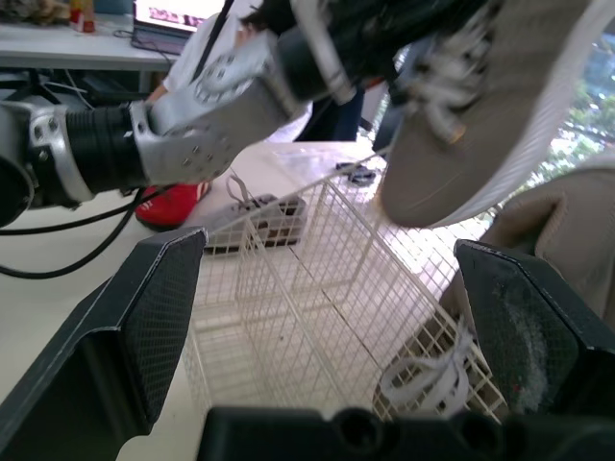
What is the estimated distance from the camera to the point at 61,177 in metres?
0.23

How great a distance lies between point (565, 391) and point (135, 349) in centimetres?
7.3

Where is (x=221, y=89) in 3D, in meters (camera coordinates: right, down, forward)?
(-0.053, -0.086, 0.228)

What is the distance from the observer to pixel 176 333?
81mm

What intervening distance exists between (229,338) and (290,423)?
36.4cm

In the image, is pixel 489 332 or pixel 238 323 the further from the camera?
pixel 238 323

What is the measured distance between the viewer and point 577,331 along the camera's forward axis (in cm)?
6.1

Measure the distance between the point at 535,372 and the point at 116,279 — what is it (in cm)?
8.0

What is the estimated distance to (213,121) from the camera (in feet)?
0.78

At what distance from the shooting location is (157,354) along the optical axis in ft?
0.23

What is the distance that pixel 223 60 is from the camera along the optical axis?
0.767 ft

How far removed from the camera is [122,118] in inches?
9.47

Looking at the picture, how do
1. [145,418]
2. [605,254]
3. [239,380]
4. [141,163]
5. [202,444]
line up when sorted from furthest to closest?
[239,380], [141,163], [605,254], [145,418], [202,444]

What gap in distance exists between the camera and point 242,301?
1.364 ft

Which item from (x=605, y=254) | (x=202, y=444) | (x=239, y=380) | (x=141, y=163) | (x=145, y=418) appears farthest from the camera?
(x=239, y=380)

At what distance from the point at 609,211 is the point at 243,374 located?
1.024 ft

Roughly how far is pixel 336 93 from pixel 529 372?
0.626 feet

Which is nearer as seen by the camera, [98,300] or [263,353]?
[98,300]

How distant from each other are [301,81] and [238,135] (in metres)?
0.06

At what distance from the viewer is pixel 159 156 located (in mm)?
246

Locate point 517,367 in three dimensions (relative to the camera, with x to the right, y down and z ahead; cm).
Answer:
(4.2, 2.8, 7.4)

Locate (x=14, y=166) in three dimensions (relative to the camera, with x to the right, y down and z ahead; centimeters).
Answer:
(-16.8, -3.6, 21.3)

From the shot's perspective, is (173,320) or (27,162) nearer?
(173,320)
